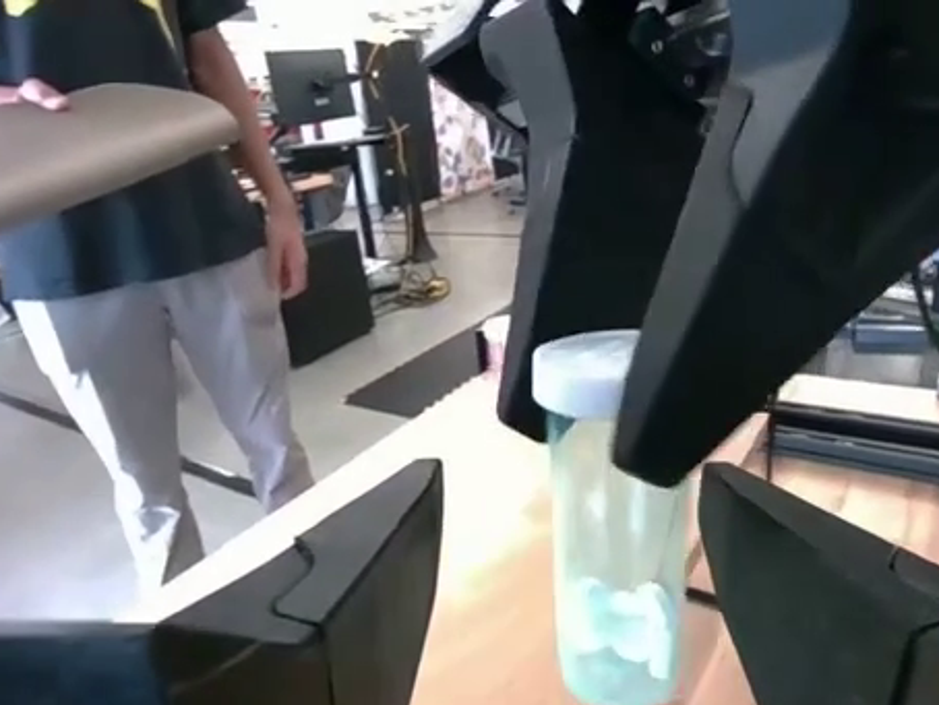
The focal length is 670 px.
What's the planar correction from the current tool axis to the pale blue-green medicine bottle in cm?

right by 0.6 cm and down by 0.7 cm

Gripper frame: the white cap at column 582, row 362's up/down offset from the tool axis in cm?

up by 1.9 cm

